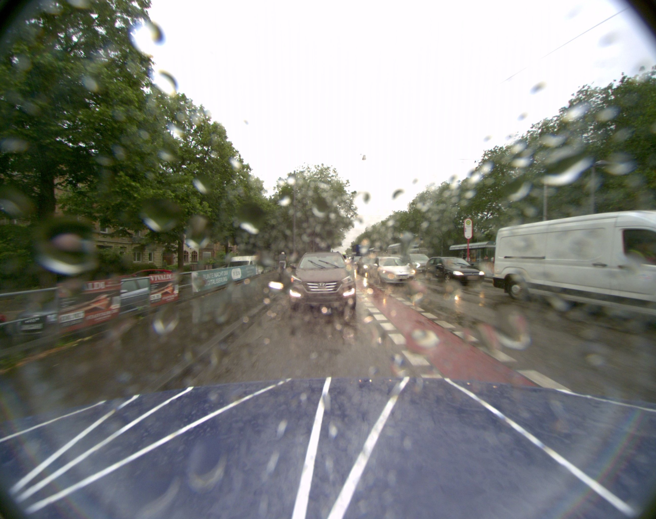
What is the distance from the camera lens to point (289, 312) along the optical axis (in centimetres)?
658

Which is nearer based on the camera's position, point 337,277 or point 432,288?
point 337,277

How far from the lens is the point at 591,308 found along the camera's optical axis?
210 inches

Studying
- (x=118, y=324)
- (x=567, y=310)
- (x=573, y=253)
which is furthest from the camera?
(x=567, y=310)

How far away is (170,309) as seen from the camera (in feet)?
21.2

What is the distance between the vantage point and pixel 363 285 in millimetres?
12549

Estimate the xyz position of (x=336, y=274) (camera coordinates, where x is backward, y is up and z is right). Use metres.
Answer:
(-5.82, -0.30, 0.19)

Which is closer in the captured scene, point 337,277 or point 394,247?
point 337,277

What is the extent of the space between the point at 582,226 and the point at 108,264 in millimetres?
28901

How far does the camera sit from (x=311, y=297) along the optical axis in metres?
5.77

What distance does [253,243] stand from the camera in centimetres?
4172

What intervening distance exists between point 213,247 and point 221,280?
50952mm

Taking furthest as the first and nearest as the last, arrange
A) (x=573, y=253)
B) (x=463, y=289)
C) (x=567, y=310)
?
(x=463, y=289)
(x=567, y=310)
(x=573, y=253)

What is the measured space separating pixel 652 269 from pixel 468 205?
39916mm

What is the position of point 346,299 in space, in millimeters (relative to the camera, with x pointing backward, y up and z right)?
(-5933, -960, 453)

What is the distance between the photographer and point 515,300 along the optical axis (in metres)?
7.42

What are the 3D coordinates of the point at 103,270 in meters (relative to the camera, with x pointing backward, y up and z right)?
(-19.95, -0.72, -19.53)

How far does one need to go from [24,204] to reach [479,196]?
160 feet

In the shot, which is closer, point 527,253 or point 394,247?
point 527,253

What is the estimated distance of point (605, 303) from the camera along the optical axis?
5.05 metres

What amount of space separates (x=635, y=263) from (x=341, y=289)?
606cm

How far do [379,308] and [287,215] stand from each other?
33.2m

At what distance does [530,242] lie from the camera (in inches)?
272
